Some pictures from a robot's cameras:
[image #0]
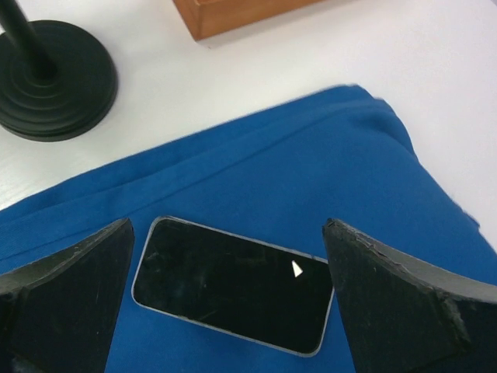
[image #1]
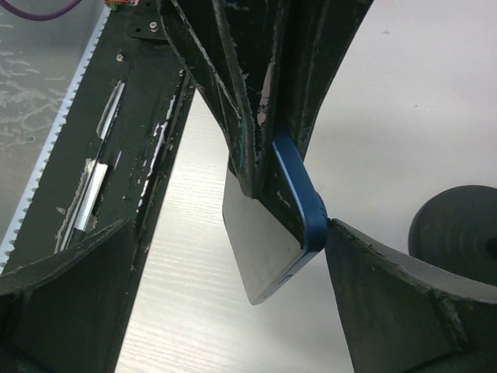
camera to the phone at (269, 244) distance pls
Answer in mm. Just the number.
136
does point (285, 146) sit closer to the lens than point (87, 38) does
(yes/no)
Yes
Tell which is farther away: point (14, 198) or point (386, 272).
point (14, 198)
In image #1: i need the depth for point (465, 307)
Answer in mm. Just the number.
60
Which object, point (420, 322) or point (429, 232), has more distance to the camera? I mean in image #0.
point (429, 232)
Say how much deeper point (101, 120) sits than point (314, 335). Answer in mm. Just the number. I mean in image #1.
79
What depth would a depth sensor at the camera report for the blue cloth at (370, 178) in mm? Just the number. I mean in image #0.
278
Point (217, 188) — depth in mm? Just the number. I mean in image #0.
270
